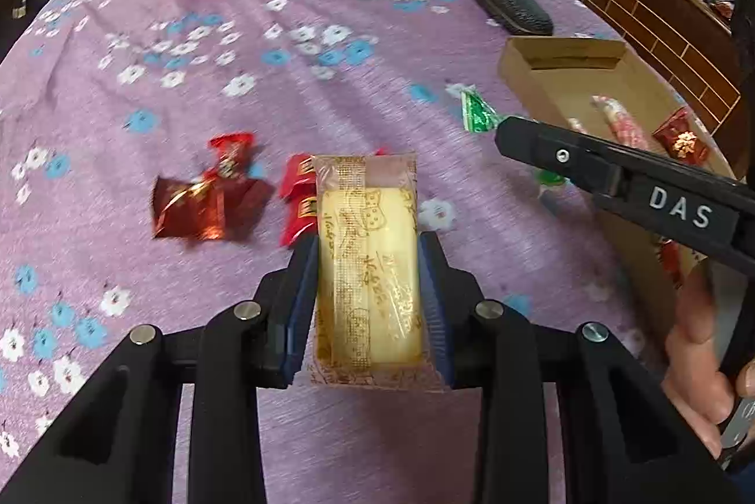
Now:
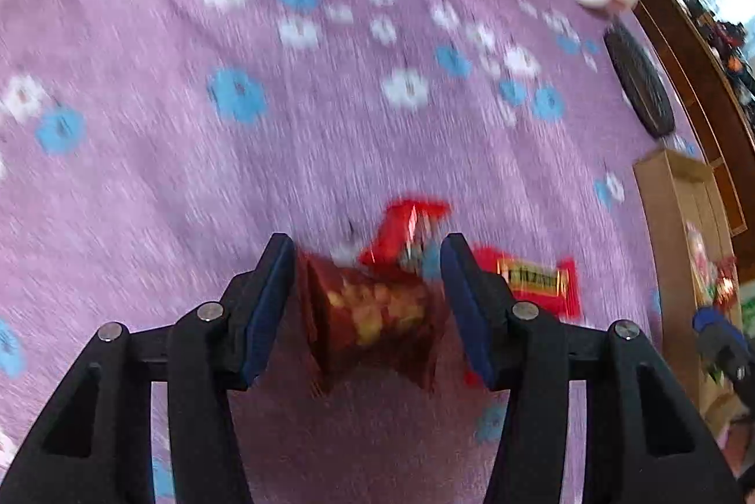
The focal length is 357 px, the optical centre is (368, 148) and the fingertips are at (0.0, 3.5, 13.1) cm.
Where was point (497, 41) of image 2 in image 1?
[317, 31]
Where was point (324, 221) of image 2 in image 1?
[187, 166]
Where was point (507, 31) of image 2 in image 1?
[328, 20]
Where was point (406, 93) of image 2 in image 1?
[238, 87]
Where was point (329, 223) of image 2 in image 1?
[190, 166]
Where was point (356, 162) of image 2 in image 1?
[206, 133]
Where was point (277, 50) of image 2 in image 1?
[162, 93]
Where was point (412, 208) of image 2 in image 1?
[226, 140]
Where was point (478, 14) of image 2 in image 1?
[303, 19]
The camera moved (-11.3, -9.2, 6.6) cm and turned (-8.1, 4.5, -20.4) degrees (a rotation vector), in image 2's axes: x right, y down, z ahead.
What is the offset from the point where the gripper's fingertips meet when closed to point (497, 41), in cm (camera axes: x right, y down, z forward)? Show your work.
In image 1: (317, 31)
Lens distortion: too large to triangulate
Estimated depth ~ 22.8 cm
Right of the camera ~ 8.9 cm
Down from the camera ~ -7.4 cm
Offset = (right, down, depth) - fingertips = (8.9, -7.4, 22.8) - (0.0, 3.5, 13.1) = (8.9, -10.9, 9.7) cm
Is that point where the fingertips would close? no
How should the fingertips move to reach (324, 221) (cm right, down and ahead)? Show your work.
In image 1: (187, 166)
Lens distortion: noticeable, but triangulation still works here
Corrected for the turn = (187, 166) rotated by (8.1, -4.5, 20.4) degrees = (162, 43)
Shift in y = 43 - 221 = -178 px
Pixels from centre = 43 - 148 = -105 px
Depth = (focal length * move down - pixels from centre * move ahead) / shift = (357 * (-9.2) - (-105) * 6.6) / (-178) = (-3284.4 - (-693)) / (-178) = -2591.4 / (-178) = 14.6 cm
Right of the camera = (x - centre x) * depth / focal length = (324 - 368) * 14.6 / 357 = -1.8 cm
Down from the camera = (y - centre y) * depth / focal length = (221 - 148) * 14.6 / 357 = 3.0 cm
Offset = (right, down, depth) - fingertips = (-1.8, 3.0, 14.6) - (0.0, 3.5, 13.1) = (-1.8, -0.5, 1.5) cm
Is that point where the fingertips would close? no
